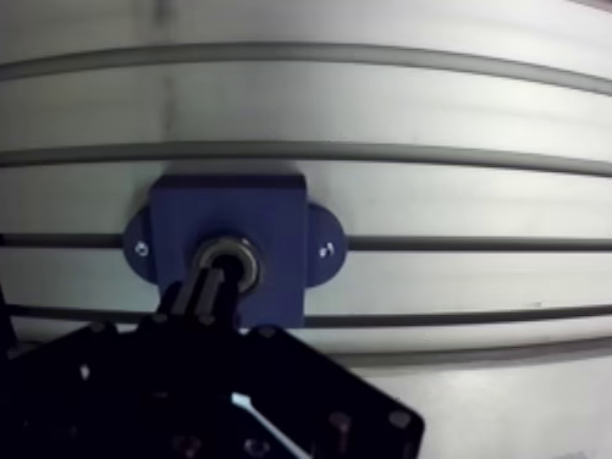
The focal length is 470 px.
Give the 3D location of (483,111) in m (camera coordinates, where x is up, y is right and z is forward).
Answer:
(0.062, 0.093, 0.228)

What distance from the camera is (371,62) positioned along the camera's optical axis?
0.721ft

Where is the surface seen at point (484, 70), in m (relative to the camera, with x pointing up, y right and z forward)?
(0.085, 0.095, 0.226)

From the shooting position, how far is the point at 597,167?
247 millimetres

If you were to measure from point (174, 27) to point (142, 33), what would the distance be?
17 mm

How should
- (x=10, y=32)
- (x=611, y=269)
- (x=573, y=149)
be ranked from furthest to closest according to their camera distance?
1. (x=611, y=269)
2. (x=573, y=149)
3. (x=10, y=32)

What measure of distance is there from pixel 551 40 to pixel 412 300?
0.17m

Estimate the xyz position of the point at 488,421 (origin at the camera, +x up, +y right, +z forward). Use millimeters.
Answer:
(-136, 131, 296)

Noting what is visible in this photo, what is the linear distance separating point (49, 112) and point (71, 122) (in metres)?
0.01

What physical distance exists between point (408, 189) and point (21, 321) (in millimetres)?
257

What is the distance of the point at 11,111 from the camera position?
0.707 feet

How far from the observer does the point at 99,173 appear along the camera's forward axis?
23.2 cm

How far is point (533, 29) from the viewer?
212 mm

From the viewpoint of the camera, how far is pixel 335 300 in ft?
0.87

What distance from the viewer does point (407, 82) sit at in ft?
0.73

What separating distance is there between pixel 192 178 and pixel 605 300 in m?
0.28

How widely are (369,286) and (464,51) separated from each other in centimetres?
13.8

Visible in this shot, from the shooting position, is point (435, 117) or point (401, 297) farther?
point (401, 297)

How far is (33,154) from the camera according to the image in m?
0.23

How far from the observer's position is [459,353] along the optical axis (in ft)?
0.93

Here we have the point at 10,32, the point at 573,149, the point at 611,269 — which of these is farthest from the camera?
the point at 611,269

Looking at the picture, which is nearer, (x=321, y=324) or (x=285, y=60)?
(x=285, y=60)

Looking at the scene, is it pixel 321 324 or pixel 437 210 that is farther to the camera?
pixel 321 324
